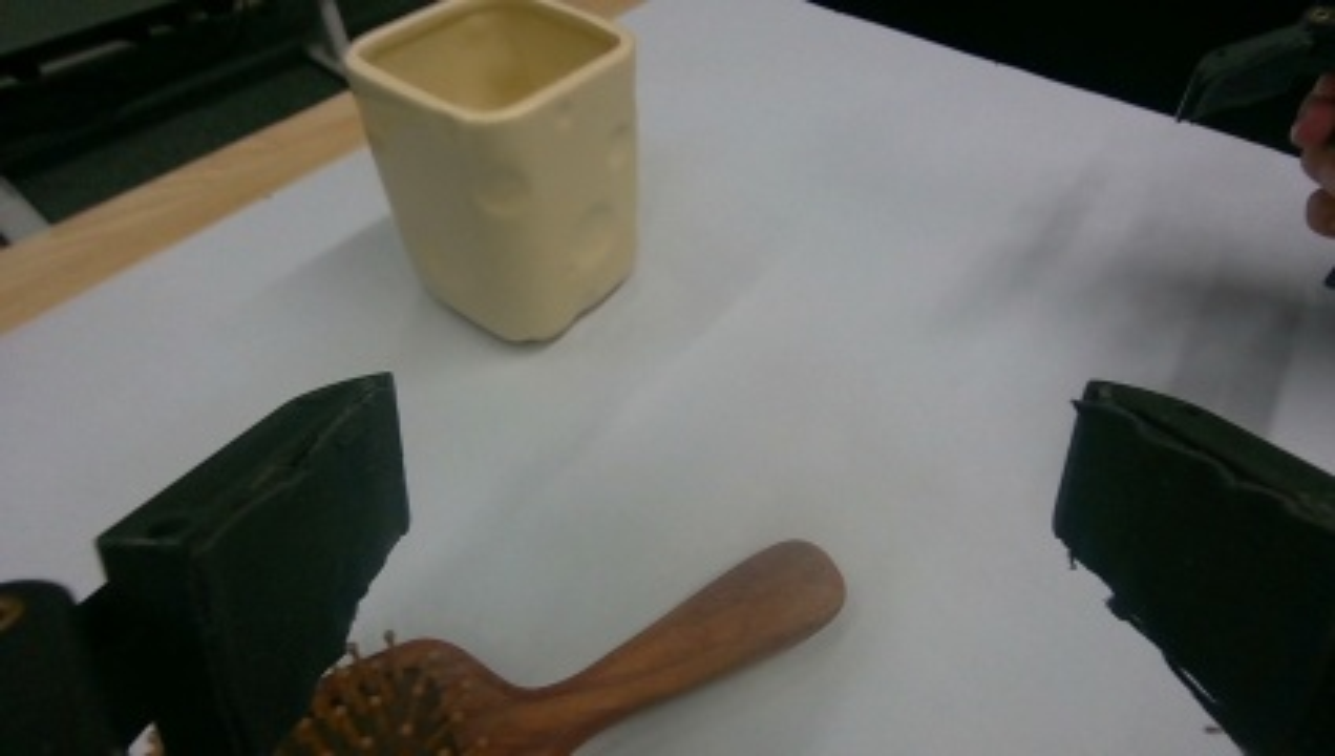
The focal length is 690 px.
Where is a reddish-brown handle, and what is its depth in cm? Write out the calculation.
Position in the image: (772, 603)
Edges: (568, 721), (832, 566)
Size in the image = √((832 - 568)² + (721 - 566)²) = 306 px
Real size ≈ 9.3 cm
Depth = focal length · real size / size in the image = 690 · 9.3 / 306 = 21.0 cm
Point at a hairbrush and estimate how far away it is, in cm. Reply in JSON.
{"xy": [414, 700], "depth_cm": 19.0}
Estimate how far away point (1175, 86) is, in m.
0.473
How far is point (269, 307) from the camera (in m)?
0.313
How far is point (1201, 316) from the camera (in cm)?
32.1
